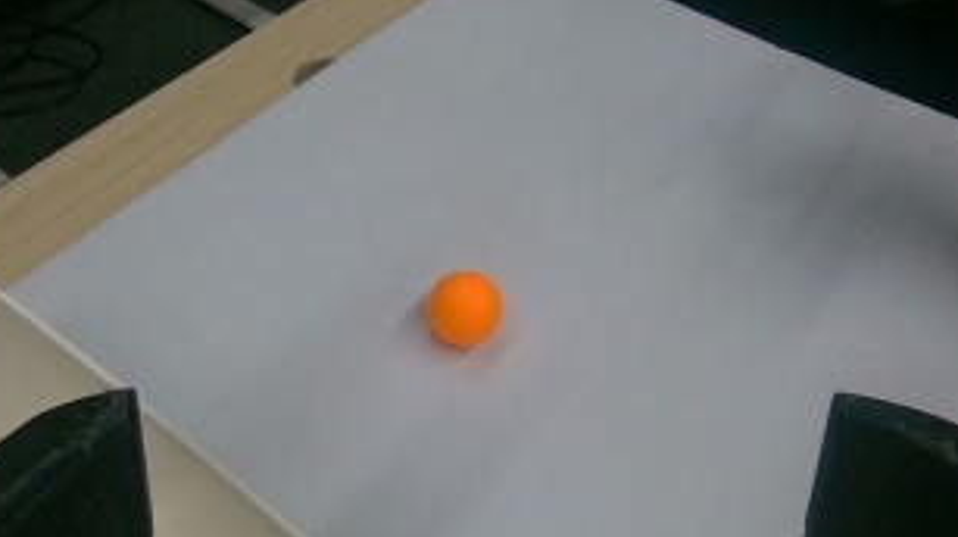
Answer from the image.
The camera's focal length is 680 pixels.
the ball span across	4.2 cm
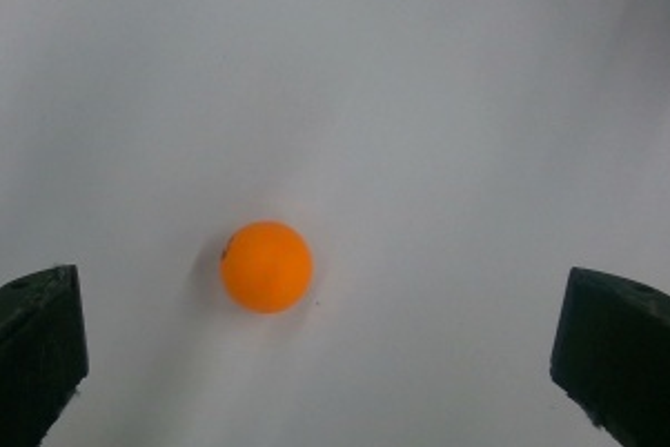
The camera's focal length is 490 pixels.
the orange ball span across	4.0 cm
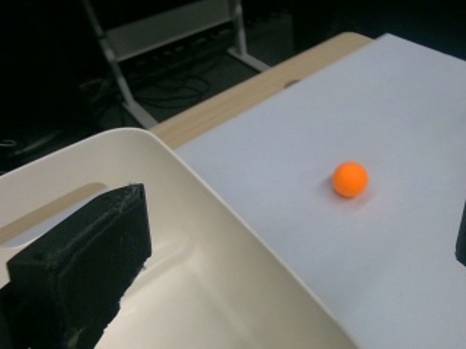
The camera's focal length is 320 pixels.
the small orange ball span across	4.1 cm
